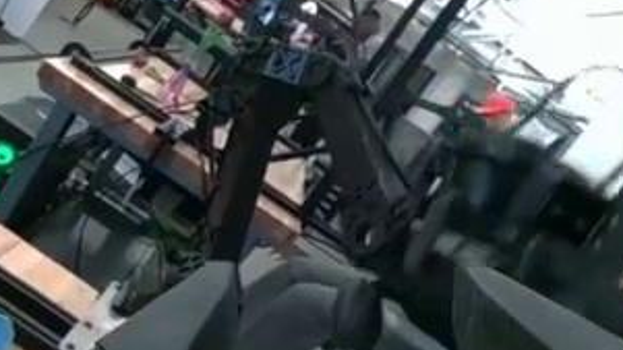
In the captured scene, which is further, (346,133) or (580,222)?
(346,133)

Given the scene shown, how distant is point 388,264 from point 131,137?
49.27 inches

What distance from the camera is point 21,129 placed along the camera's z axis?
6.572 feet

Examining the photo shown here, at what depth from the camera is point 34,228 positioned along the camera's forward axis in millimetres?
2168

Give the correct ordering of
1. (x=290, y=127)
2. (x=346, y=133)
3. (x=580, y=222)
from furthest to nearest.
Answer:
(x=290, y=127) > (x=346, y=133) > (x=580, y=222)

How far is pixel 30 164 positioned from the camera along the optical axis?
1.87 meters

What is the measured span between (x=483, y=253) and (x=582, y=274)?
7.2 centimetres

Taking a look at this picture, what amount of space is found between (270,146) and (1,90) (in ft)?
10.86

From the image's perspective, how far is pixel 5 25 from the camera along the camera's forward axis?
448.5cm

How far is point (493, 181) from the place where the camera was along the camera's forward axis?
1.581 ft

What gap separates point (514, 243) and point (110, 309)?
0.50 m

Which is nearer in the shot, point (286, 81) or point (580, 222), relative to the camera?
point (580, 222)

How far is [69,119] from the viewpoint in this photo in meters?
1.80

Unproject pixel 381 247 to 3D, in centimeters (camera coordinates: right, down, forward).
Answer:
(5.3, 5.5, 51.6)

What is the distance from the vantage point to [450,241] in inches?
18.95

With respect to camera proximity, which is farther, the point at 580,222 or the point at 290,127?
the point at 290,127

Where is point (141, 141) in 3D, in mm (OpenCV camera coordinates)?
(-421, -82, 1649)

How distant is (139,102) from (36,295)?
111.5 centimetres

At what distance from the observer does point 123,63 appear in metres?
2.03

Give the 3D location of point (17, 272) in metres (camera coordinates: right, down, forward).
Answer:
(-0.336, 0.111, 0.754)

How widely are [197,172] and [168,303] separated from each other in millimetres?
1594

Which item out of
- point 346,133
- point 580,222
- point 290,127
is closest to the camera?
point 580,222

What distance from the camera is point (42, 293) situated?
742 millimetres
